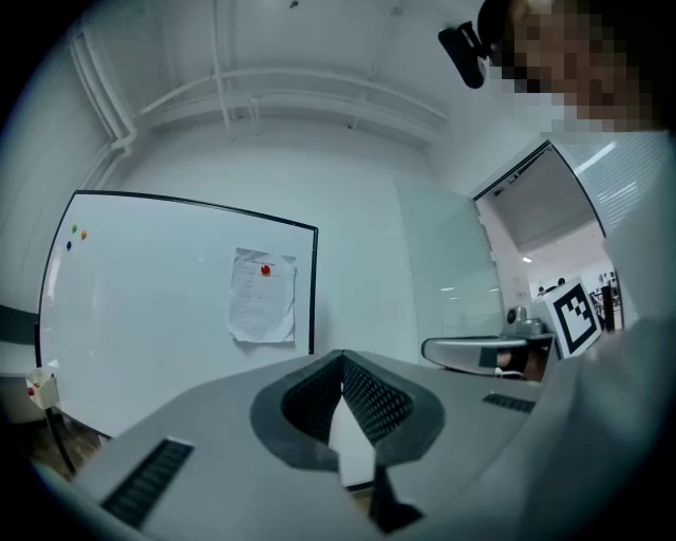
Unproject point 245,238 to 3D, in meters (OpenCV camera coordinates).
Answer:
(-0.328, -0.114, 0.506)

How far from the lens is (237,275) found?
1.527ft

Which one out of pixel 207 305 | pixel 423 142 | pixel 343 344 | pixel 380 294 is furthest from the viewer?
pixel 423 142

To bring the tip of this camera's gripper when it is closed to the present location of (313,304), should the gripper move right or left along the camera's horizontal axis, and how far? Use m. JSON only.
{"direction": "left", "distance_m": 0.104}

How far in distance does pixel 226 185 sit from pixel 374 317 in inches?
60.87

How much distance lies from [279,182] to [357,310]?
117.4cm

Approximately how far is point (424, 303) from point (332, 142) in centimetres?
182.3

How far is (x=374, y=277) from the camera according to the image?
110.3cm

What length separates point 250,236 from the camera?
51.7cm

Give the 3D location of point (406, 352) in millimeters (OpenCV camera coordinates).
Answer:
(466, 570, 995)

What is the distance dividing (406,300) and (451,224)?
71.5cm

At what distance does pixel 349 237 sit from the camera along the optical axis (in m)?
1.156

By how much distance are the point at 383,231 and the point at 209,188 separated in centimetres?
150.1

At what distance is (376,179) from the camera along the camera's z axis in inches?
56.28

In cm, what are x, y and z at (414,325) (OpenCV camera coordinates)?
(54.7, 40.2, 106.3)

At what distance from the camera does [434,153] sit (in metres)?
1.667

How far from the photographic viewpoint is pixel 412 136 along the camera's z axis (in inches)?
68.60

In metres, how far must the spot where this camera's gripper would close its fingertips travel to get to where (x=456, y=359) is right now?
0.107

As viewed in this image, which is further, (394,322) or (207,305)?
(394,322)

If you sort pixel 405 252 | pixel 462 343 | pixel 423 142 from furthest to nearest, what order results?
pixel 423 142
pixel 405 252
pixel 462 343

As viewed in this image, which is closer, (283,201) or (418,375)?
(418,375)

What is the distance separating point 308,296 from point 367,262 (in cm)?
64.9

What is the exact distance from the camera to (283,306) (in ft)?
1.700

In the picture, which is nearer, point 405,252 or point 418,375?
point 418,375

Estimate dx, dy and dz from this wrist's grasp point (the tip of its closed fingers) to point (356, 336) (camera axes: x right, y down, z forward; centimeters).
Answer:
(10.1, 36.3, 85.3)

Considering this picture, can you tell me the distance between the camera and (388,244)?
1.209 m

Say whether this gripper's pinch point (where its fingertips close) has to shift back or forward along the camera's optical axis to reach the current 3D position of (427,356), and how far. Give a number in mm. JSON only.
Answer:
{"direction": "forward", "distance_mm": 36}
